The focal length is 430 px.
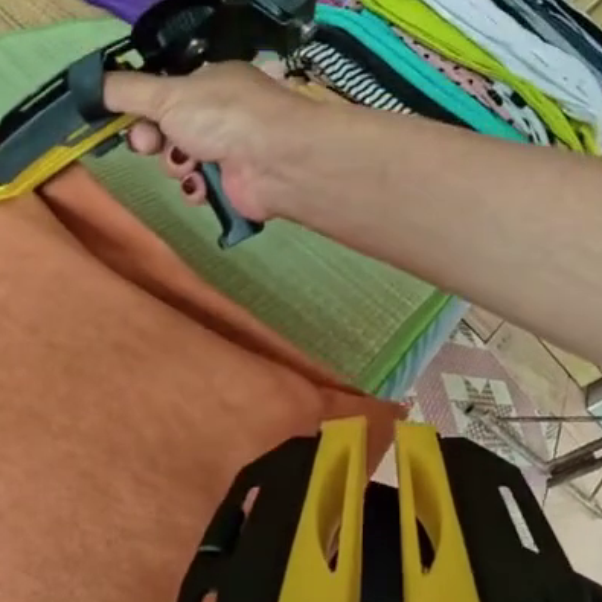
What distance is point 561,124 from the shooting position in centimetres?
66.6

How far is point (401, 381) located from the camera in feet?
1.84

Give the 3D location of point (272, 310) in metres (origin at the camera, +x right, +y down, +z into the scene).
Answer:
(-0.037, 0.011, 0.557)

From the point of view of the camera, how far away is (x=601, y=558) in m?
1.62

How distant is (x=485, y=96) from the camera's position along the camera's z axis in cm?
66.2

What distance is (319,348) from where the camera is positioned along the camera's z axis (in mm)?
536

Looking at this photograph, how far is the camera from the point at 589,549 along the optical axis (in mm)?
1631

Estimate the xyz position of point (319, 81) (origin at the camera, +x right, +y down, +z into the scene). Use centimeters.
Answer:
(1.8, -37.4, 70.5)

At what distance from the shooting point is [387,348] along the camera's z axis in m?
0.58

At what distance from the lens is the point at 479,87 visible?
2.192 feet

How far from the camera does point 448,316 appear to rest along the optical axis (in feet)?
2.32
